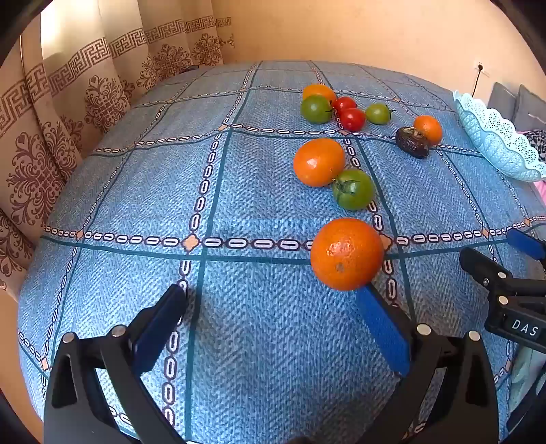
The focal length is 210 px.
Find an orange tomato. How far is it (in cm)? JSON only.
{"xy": [319, 162], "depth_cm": 13.3}
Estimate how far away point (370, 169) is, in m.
0.163
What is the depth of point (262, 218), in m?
0.138
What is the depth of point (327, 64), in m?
0.393
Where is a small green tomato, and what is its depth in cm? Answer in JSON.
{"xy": [378, 113], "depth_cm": 19.6}
